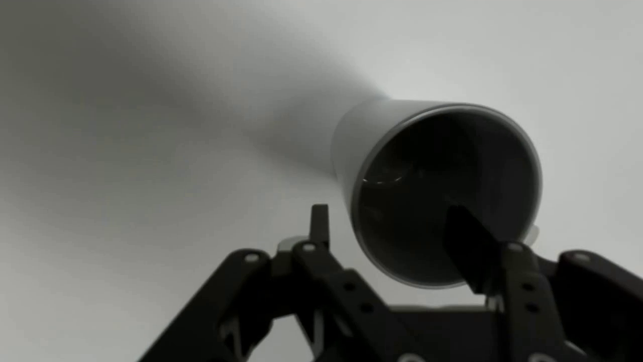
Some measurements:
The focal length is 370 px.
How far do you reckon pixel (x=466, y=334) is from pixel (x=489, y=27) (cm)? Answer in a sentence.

The distance is about 23 centimeters.

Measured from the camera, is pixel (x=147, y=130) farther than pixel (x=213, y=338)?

yes

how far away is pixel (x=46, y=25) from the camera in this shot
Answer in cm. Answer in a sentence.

It's 22 centimeters away.

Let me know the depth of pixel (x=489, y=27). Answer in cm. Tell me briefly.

About 25 centimeters.

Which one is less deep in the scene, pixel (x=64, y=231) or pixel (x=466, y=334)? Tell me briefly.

Pixel (x=466, y=334), by the look of it.

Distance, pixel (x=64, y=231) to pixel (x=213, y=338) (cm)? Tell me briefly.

24 centimeters

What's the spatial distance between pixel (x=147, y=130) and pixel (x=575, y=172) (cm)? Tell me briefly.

Around 32 centimeters, point to point.

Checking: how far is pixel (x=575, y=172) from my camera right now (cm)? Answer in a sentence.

That's 29 centimeters.

